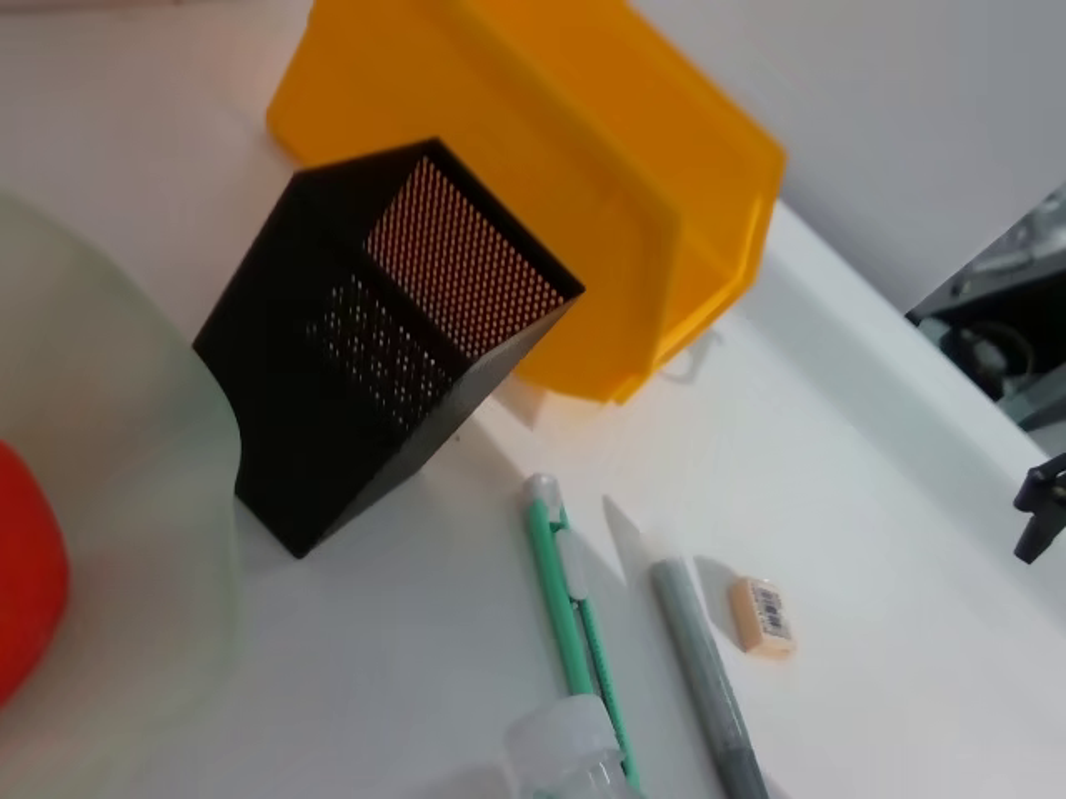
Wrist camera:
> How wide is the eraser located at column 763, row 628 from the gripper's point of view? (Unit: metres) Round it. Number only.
0.02
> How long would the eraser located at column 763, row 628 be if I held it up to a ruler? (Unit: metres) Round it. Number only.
0.03
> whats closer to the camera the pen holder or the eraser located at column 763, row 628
pen holder
